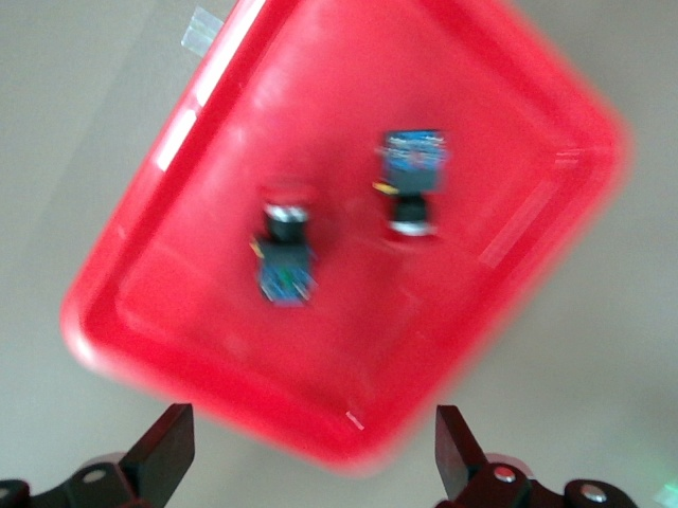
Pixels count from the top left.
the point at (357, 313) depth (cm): 31
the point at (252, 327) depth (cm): 30
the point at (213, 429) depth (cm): 33
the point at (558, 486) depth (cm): 41
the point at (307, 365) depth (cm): 32
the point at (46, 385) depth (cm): 30
